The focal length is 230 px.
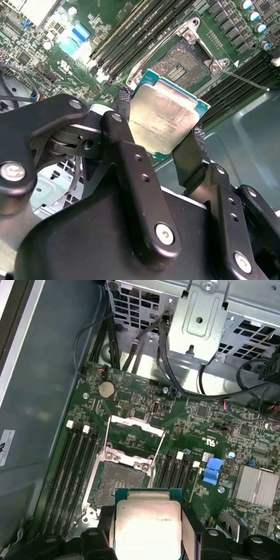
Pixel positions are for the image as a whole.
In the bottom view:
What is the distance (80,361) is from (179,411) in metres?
0.138

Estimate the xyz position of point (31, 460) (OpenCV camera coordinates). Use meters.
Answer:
(-0.110, 0.041, 0.232)

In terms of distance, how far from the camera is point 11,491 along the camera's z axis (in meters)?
0.210

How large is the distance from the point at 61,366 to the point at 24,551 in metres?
0.180

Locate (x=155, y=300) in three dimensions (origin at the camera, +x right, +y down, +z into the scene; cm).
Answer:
(1.6, -12.3, 23.7)

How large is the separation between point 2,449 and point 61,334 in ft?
0.365

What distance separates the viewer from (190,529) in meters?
0.125

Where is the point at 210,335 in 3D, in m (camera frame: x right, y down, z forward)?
(0.066, -0.079, 0.217)

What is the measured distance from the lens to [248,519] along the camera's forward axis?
28.0 cm

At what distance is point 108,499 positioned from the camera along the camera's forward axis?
0.278 metres

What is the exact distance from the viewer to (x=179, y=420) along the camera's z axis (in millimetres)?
292

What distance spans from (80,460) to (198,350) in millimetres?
184

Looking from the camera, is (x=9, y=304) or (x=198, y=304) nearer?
(x=9, y=304)

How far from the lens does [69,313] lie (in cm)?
20.9

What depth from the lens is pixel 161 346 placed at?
0.230 meters

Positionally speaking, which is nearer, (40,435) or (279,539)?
(40,435)

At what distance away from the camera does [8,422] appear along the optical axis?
162 mm

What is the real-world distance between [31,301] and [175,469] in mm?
222

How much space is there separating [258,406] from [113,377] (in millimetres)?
192

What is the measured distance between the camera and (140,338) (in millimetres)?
314

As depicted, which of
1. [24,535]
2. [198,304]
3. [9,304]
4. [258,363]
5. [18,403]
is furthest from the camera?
[258,363]

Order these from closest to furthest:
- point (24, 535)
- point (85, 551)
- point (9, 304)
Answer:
point (85, 551) < point (9, 304) < point (24, 535)
